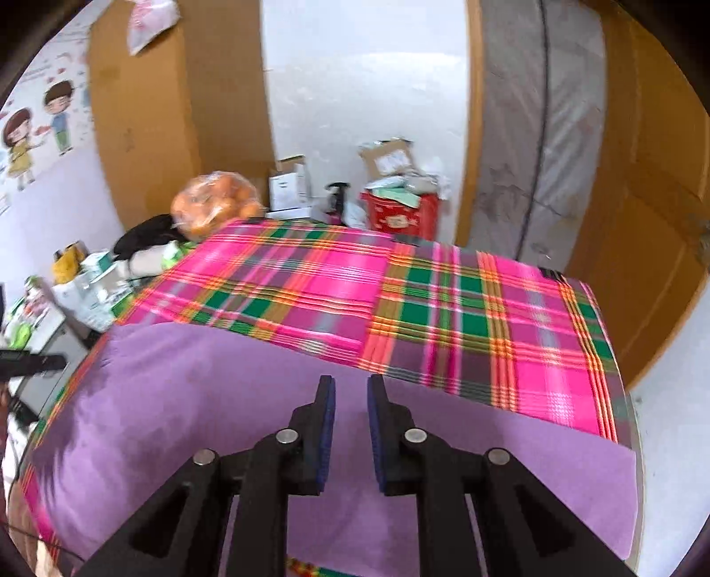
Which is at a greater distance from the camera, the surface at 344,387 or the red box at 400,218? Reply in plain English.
Of the surface at 344,387 and the red box at 400,218, the more remote from the camera is the red box at 400,218.
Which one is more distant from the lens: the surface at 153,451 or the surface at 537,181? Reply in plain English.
Out of the surface at 153,451 and the surface at 537,181, the one further from the camera is the surface at 537,181.
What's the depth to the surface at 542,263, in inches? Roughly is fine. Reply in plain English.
The estimated depth of the surface at 542,263 from the camera is 57 inches.
